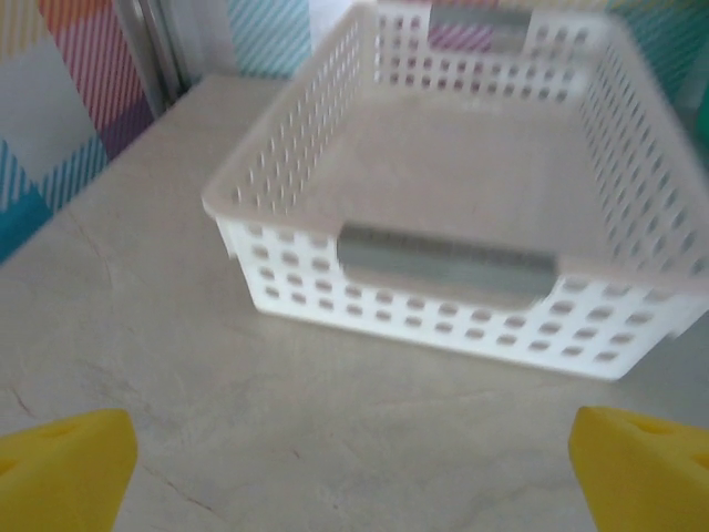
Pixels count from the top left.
Query: Can you see whether pixel (353, 49) or pixel (281, 302) is farther from the camera?
Result: pixel (353, 49)
Query: Distance from camera to pixel (306, 54): does it exceed 97 centimeters? (Y/N)
Result: N
Query: Is the distance from the camera to pixel (684, 500) smaller than the distance from the camera to pixel (180, 501)? (Y/N)
Result: Y
Query: Is the camera more than 40 centimeters away from pixel (283, 177)? (Y/N)
Result: N
Query: Checking: how far is pixel (275, 328) from my camera right now, in centimeters? Round it.
Result: The camera is 24 centimeters from pixel (275, 328).
